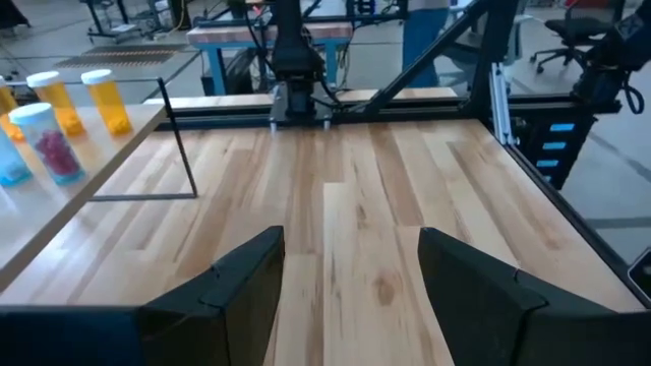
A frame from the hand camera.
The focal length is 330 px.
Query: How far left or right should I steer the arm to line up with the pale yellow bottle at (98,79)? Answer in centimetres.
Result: 23.4 cm to the left
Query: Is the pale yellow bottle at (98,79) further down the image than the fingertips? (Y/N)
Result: N
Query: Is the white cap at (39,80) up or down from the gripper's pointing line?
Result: up
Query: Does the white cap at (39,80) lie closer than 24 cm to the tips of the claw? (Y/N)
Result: N
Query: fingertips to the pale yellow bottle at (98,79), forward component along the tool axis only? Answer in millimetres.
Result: 235 mm
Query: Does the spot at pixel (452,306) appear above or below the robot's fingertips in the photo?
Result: below
